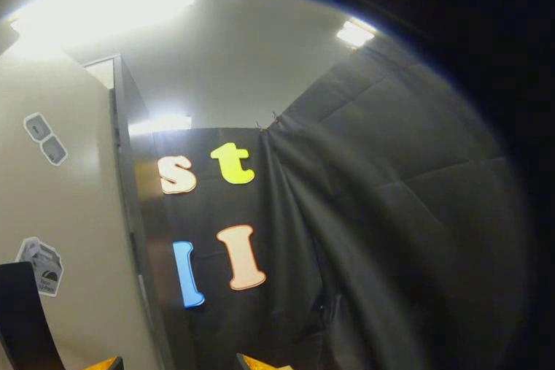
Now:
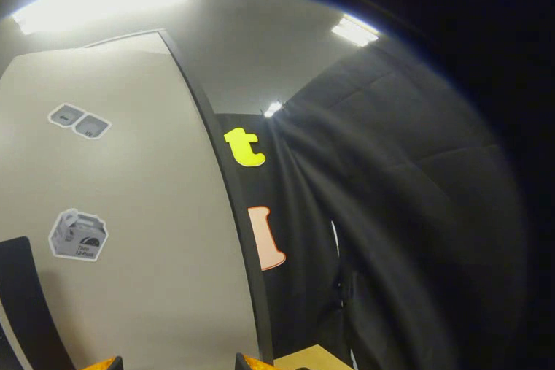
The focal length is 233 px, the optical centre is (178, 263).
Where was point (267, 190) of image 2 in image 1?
[253, 208]
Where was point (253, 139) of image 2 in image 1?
[244, 154]
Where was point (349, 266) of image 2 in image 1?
[332, 288]
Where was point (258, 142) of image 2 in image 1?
[249, 158]
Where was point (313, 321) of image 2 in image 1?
[290, 342]
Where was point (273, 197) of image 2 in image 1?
[259, 215]
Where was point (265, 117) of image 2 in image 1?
[260, 130]
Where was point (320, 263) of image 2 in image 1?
[302, 283]
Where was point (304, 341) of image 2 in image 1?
[281, 361]
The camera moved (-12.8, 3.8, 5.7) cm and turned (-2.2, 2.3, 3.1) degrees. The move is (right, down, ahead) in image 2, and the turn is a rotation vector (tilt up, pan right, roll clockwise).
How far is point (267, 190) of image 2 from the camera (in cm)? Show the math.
Match in image 1: (253, 208)
Lens distortion: too large to triangulate
Estimated depth ≈ 105.7 cm
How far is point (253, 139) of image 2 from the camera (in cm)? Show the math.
Match in image 1: (244, 154)
Lens distortion: too large to triangulate
Estimated depth ≈ 108.8 cm
